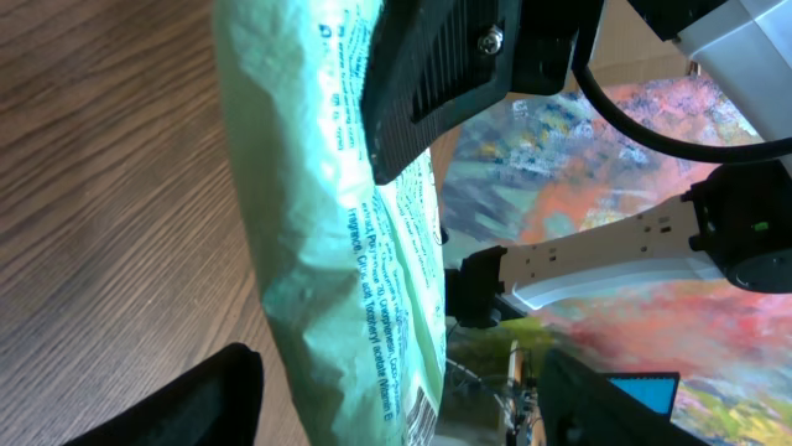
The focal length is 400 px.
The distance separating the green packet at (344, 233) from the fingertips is 4.5 cm.
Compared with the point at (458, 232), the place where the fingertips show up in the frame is lower.
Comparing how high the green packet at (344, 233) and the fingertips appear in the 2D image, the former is higher.
